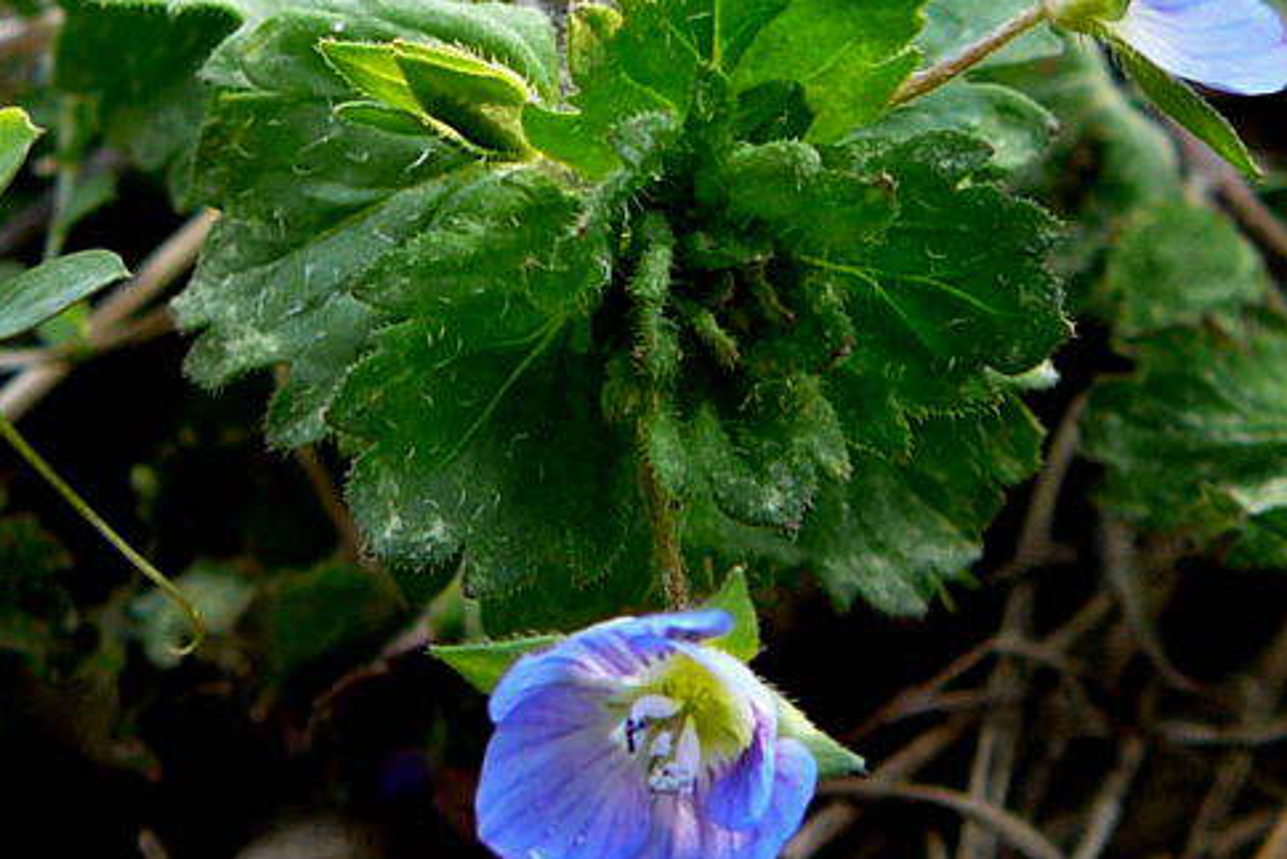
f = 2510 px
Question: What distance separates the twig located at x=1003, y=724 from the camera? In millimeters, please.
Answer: In camera coordinates, the twig located at x=1003, y=724 has a depth of 100 millimeters.

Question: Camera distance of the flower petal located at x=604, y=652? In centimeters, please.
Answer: Along the camera's viewing axis, the flower petal located at x=604, y=652 is 6.9 centimeters out.

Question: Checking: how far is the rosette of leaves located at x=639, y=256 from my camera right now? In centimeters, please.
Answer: The estimated depth of the rosette of leaves located at x=639, y=256 from the camera is 7.5 centimeters.

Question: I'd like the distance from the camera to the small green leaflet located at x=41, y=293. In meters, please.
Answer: The small green leaflet located at x=41, y=293 sits 0.078 meters from the camera.

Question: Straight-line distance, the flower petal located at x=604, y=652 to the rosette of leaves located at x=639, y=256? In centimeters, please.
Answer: The rosette of leaves located at x=639, y=256 lies at a distance from the flower petal located at x=604, y=652 of about 1.3 centimeters.

